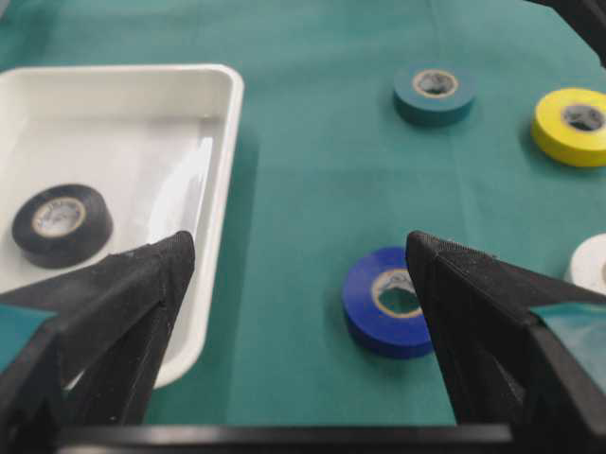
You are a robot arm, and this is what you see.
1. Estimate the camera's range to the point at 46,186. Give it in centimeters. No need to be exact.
It's roughly 49 cm from the lens.
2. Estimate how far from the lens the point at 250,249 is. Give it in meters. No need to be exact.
That's 0.44 m.
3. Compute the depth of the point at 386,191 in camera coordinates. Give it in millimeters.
Roughly 471 mm from the viewpoint.
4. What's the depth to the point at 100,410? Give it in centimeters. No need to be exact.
I'd estimate 12 cm.
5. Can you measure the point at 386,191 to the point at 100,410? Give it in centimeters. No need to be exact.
Straight line: 37 cm.
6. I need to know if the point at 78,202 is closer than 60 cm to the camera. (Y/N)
Y
